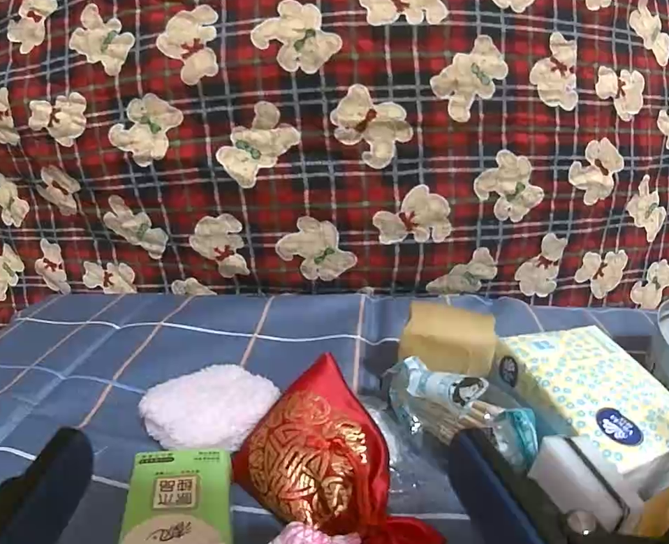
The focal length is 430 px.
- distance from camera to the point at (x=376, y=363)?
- About 32.3cm.
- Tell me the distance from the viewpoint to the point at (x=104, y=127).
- About 36.2cm.
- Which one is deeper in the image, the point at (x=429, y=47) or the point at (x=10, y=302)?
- The point at (x=10, y=302).
